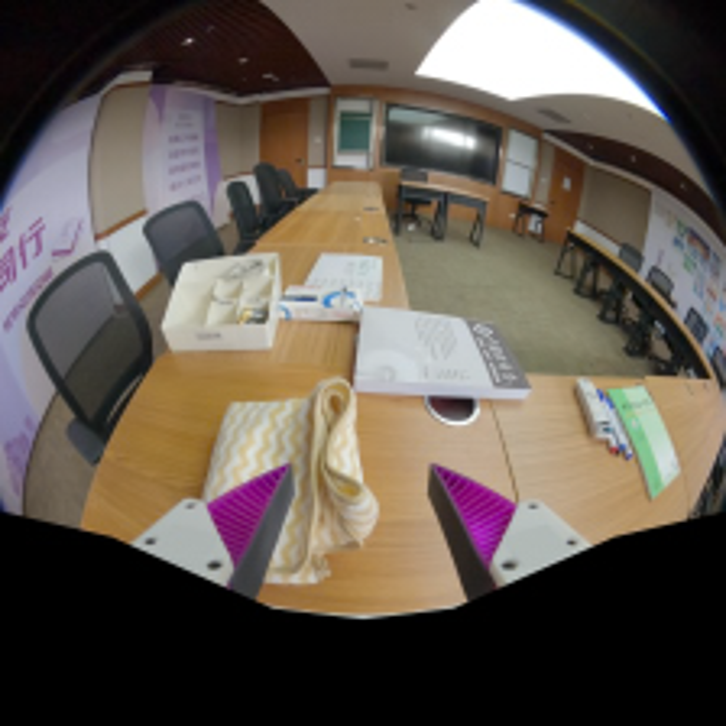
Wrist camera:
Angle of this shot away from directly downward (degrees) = 48
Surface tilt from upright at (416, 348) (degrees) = 87
